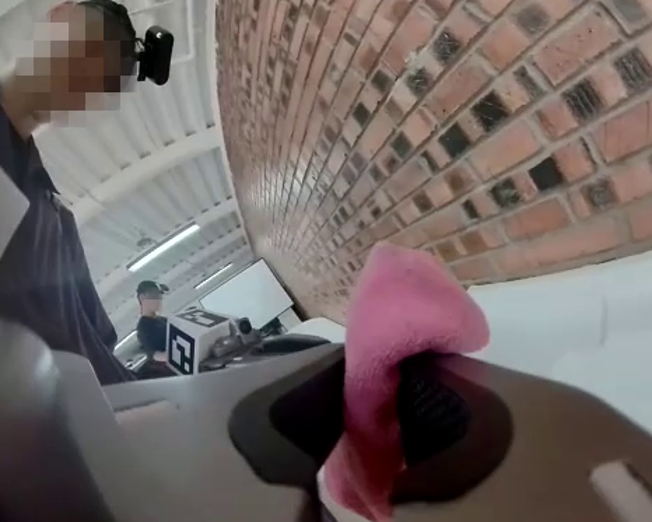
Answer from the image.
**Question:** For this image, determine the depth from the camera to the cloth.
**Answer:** 0.083 metres

